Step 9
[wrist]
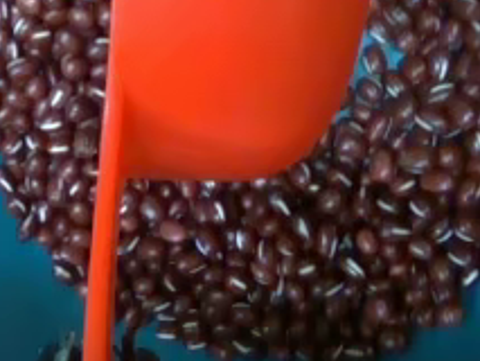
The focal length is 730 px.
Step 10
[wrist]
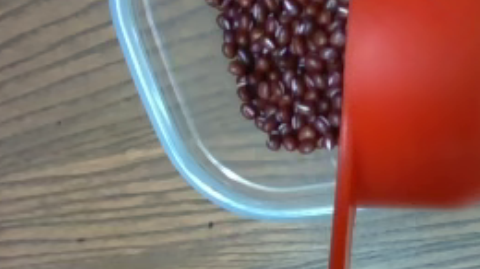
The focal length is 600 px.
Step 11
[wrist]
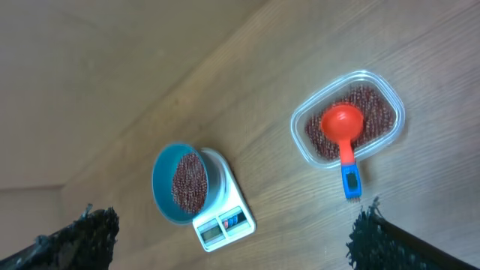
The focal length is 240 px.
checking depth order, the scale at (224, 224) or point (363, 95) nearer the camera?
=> Point (363, 95).
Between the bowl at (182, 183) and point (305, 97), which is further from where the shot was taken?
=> The bowl at (182, 183).
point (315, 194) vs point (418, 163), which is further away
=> Point (315, 194).
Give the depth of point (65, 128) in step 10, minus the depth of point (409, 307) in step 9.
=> 0.130 m.
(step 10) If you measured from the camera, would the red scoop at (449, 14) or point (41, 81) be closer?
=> The red scoop at (449, 14).
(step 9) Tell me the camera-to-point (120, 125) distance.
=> 0.076 m.
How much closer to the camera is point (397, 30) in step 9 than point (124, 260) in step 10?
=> 0.151 m.
